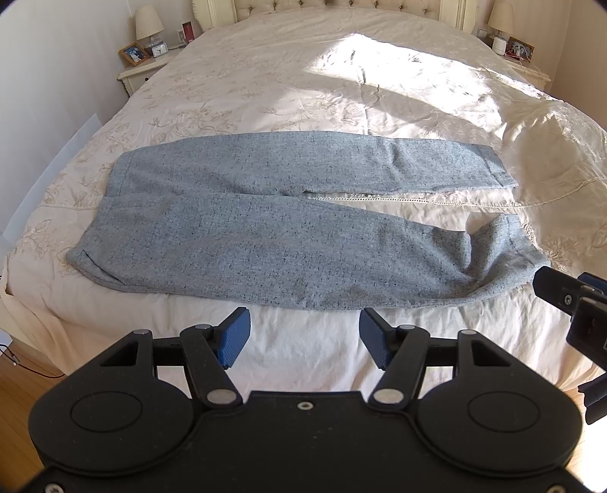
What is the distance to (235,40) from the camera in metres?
1.138

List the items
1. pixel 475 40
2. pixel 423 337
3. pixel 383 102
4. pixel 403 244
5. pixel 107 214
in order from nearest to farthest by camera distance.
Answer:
pixel 423 337, pixel 403 244, pixel 107 214, pixel 383 102, pixel 475 40

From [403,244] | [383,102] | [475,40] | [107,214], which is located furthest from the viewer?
[475,40]

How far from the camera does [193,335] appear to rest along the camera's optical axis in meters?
0.088

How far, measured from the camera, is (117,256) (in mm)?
398

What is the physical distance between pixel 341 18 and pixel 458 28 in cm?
86.1

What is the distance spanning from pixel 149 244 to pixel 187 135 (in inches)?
12.98

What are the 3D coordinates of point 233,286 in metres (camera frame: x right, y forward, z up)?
(-0.102, 0.370, -0.052)

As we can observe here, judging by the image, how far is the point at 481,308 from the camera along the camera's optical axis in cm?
34.1

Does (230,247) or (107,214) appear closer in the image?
(230,247)

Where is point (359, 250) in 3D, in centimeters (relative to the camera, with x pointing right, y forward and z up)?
(7.3, 40.1, -0.4)

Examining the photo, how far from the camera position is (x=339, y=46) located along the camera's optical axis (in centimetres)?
97.6

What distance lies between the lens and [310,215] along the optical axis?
438 mm

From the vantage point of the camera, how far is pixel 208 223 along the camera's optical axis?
1.432 ft

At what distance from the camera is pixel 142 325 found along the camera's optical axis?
34.6cm

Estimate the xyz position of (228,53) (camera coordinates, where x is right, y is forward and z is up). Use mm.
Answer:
(-363, 1016, 884)

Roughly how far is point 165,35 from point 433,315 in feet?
7.623

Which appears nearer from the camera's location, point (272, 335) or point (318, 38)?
point (272, 335)

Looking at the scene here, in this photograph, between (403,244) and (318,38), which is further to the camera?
(318,38)

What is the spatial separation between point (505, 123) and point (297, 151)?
23.03 inches

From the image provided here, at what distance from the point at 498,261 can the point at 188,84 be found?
1044mm

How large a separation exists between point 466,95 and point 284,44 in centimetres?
82.9

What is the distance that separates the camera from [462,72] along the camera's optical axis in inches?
31.38
